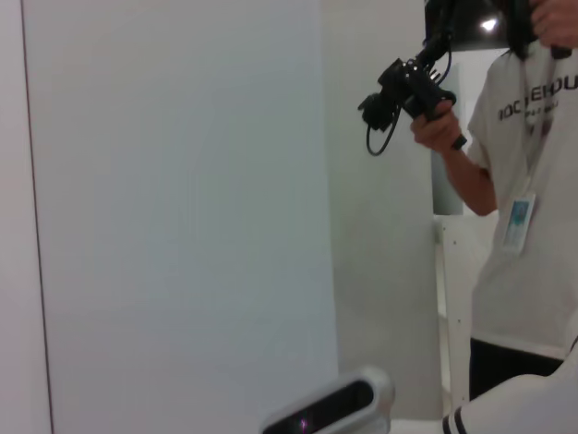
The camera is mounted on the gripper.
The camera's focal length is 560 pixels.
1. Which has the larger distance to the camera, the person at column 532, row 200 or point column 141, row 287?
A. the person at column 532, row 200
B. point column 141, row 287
A
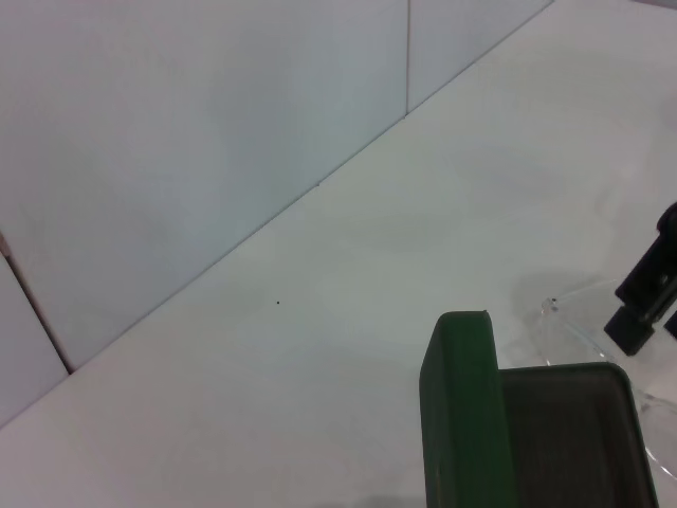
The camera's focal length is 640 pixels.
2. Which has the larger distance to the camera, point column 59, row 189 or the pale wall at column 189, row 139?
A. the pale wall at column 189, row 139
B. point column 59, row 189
A
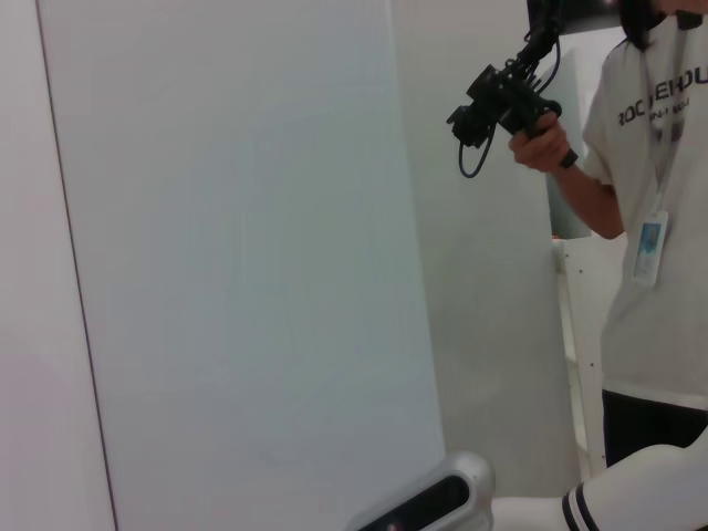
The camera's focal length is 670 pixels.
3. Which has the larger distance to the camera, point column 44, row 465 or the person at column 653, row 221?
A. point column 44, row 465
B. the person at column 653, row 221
B
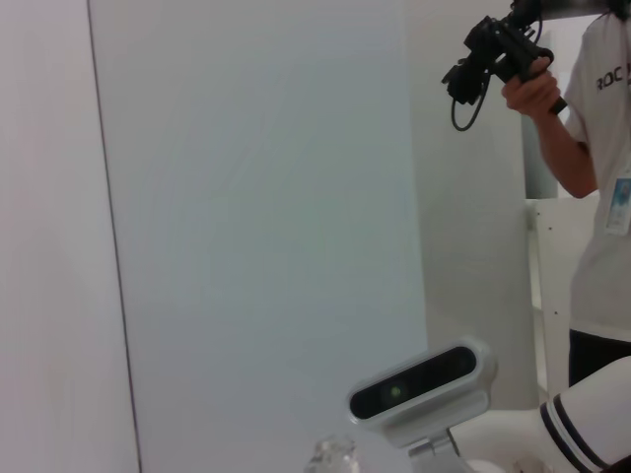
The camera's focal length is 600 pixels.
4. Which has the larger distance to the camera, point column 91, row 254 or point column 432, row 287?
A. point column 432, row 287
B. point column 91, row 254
A
